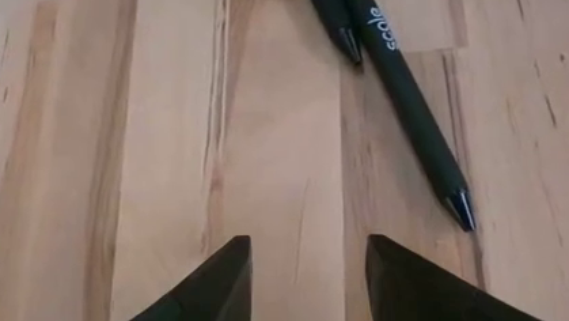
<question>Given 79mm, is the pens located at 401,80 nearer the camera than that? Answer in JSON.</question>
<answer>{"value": false}</answer>
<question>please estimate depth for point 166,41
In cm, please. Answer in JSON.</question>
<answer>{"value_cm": 18.6}</answer>
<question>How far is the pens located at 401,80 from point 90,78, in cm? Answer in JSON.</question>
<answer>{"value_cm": 13.1}</answer>
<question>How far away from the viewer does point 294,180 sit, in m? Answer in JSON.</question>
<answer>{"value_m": 0.157}</answer>
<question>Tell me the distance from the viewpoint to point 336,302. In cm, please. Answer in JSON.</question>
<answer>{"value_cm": 14.3}</answer>
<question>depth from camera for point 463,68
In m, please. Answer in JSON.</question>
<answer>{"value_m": 0.151}</answer>
